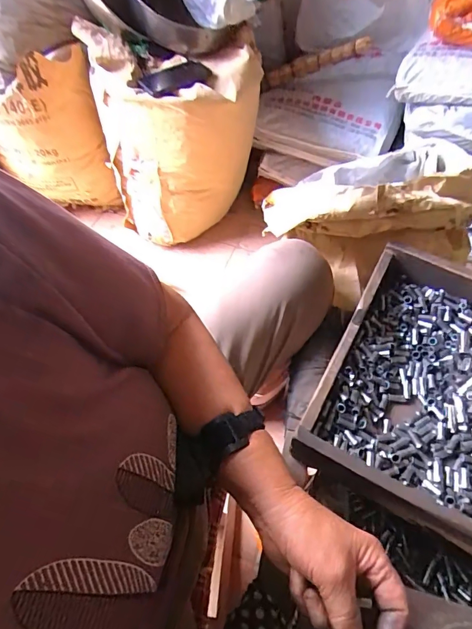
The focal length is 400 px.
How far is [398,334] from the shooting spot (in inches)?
23.87

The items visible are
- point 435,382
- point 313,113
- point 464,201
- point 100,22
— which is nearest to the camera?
point 435,382

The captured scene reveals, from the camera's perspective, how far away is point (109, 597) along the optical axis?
28.1 centimetres

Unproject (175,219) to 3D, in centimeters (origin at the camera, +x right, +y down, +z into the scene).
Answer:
(-16.5, -25.8, 111.3)

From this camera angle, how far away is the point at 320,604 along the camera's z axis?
0.302m

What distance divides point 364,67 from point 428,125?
0.326 metres

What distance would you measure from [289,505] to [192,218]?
0.940m

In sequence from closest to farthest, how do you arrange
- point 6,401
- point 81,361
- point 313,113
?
point 6,401 → point 81,361 → point 313,113

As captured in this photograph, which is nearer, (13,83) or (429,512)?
(429,512)

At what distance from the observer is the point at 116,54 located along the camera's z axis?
31.96 inches

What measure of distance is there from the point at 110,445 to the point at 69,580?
0.290ft

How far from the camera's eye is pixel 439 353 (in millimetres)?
590

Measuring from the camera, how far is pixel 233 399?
0.376 meters

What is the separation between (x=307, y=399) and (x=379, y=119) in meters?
0.896

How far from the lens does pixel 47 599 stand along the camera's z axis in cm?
25.2

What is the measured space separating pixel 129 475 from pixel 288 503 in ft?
0.419

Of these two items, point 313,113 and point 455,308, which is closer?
point 455,308

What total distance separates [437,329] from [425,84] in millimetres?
690

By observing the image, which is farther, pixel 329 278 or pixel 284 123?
pixel 284 123

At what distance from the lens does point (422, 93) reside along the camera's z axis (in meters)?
0.993

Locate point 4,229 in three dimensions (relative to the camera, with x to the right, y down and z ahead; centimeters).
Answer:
(-13.0, -4.8, 23.2)

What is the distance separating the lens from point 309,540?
300mm

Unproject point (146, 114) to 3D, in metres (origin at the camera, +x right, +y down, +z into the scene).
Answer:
(-0.188, -0.419, 0.867)
